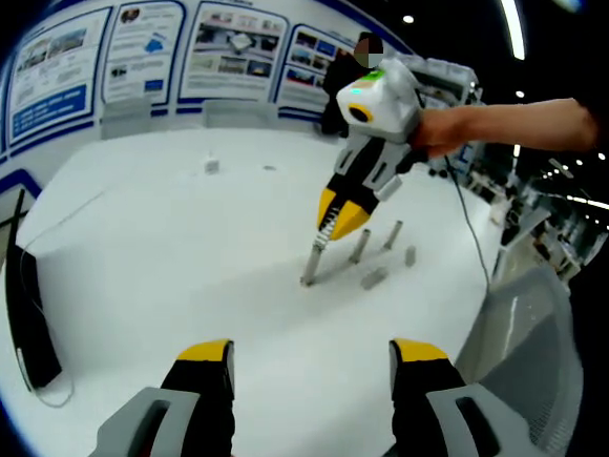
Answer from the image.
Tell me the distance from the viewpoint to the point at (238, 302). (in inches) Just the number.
9.2
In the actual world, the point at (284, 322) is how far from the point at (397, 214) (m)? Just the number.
0.437
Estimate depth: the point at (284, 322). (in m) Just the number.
0.226
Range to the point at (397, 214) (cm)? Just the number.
54.5
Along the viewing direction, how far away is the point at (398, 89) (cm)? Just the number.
16.4
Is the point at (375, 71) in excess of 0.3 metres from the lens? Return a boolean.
false
